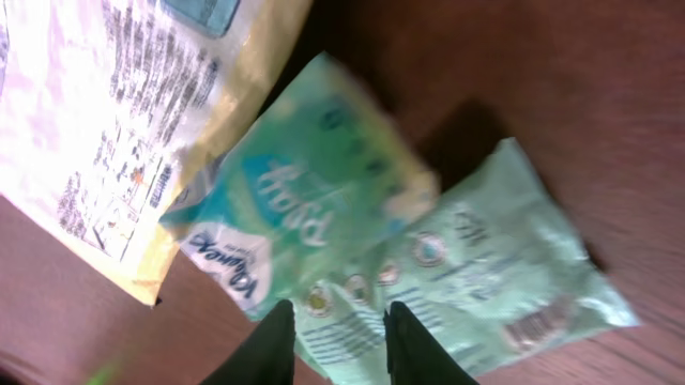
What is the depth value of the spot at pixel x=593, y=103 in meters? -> 0.122 metres
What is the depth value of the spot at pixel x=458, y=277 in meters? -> 0.133 metres
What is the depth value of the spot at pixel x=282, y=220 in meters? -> 0.110 metres
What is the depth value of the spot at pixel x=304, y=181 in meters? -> 0.106 metres
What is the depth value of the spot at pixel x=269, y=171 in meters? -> 0.105 metres
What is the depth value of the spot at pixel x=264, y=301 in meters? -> 0.120 metres
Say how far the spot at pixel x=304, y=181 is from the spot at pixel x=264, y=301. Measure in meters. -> 0.046 metres
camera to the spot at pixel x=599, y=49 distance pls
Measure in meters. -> 0.117 metres
